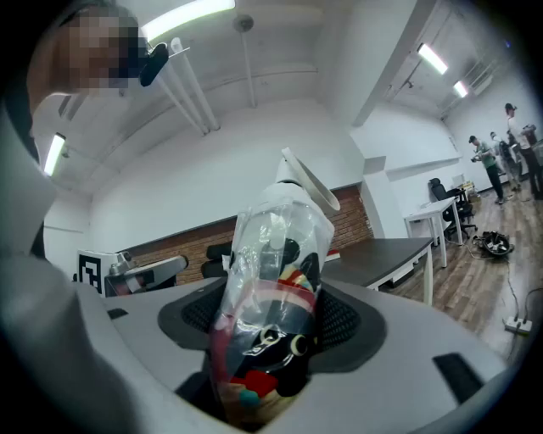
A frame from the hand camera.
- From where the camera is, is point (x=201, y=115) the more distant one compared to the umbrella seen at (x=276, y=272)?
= Yes
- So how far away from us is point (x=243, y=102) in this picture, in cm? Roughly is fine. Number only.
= 162
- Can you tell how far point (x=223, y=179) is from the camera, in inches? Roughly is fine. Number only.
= 59
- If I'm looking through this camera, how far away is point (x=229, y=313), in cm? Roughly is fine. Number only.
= 6
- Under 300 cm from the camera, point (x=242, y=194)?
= Yes
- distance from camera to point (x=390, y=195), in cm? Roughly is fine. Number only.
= 132
